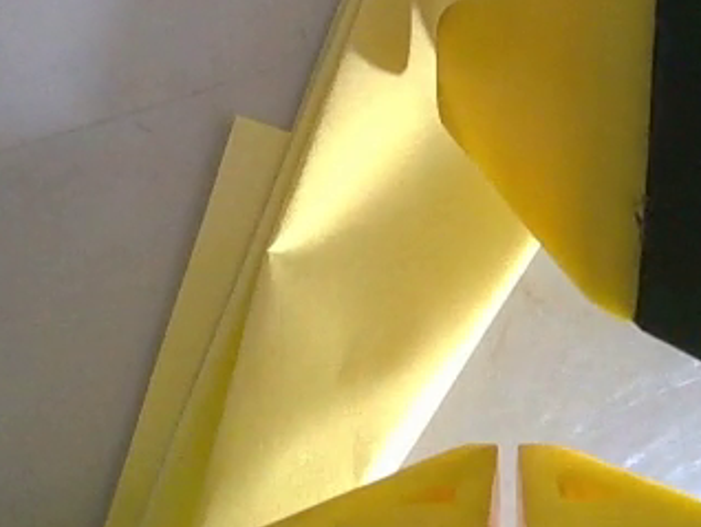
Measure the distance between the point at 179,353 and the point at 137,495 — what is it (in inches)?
0.61

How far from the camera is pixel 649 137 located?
72mm

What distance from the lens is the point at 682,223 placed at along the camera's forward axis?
71 mm

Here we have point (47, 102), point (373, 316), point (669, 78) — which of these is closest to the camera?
point (669, 78)

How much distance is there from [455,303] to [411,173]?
0.019m

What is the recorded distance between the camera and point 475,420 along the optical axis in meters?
0.123

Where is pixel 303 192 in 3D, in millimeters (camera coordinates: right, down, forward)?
(-5, -8, 103)

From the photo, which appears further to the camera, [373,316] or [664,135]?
[373,316]

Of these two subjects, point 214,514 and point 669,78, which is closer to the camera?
point 669,78

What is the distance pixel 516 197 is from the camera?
0.289 ft

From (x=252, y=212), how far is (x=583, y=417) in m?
0.064

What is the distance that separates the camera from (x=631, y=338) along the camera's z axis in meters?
0.136

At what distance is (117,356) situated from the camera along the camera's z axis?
97 mm

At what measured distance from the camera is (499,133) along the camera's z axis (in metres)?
0.090

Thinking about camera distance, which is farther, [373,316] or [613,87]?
[373,316]

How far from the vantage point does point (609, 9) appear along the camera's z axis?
0.071 metres

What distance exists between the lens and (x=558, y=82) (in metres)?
0.078

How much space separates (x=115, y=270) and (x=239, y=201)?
15 mm

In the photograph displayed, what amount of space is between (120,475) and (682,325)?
0.061 meters

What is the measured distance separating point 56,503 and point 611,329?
80 mm

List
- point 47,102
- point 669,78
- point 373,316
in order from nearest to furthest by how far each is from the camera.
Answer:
point 669,78 → point 47,102 → point 373,316

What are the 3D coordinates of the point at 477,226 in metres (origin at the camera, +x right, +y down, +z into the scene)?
(0.017, -0.005, 0.116)

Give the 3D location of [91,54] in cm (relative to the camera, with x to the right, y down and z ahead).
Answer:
(-2.6, -2.1, 8.9)
